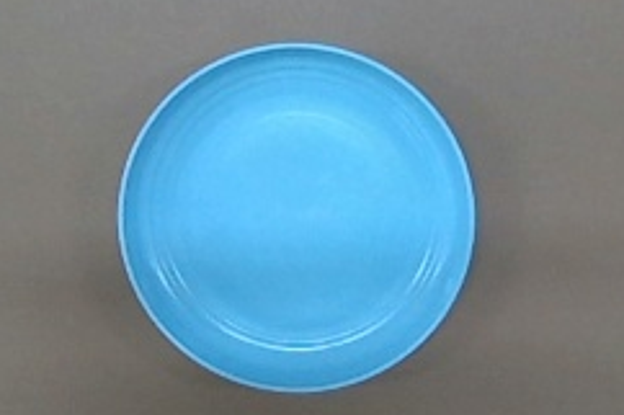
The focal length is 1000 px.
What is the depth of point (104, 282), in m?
0.586
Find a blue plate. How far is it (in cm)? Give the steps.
Position in the image: (297, 215)
Opposite edges: (119, 217), (473, 217)
Apparent size = 473 - 119 = 354 px
Actual size ≈ 19.7 cm
Depth = focal length × actual size / apparent size = 1000 × 19.7 / 354 = 55.6 cm
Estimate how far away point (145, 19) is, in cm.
56.7
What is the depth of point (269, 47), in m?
0.542
